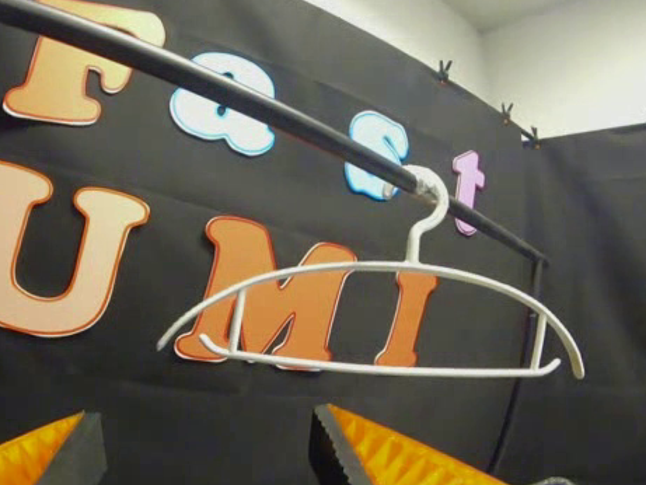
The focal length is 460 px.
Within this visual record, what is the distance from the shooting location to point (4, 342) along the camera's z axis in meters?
0.569

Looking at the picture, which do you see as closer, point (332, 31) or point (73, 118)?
point (73, 118)

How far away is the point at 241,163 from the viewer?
0.814 metres

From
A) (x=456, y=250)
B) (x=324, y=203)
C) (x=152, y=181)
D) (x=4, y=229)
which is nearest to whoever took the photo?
(x=4, y=229)

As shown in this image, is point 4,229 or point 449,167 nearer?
point 4,229

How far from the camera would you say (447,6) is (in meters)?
1.950

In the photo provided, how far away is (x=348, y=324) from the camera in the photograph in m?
0.909

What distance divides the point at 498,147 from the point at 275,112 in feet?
3.935

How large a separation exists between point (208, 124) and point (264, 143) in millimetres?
119

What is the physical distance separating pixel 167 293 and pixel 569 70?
2.099 m

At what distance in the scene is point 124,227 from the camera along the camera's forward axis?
67.7 cm

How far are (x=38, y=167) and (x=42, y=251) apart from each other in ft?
0.529

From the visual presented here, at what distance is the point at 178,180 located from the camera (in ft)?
2.438

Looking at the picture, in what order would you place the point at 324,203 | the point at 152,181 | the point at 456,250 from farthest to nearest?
1. the point at 456,250
2. the point at 324,203
3. the point at 152,181

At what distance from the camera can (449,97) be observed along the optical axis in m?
1.168

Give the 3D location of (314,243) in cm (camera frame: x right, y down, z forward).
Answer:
(-1.6, 0.2, 87.5)

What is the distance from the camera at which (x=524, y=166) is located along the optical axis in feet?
4.543

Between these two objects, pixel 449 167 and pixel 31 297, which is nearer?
pixel 31 297

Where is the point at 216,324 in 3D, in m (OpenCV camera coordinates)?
(-0.180, 0.164, 0.753)

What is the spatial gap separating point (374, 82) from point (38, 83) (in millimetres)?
739

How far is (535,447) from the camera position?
0.909 m

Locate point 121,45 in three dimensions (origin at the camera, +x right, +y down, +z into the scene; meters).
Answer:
(-0.098, -0.115, 0.191)

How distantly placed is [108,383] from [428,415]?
28.19 inches
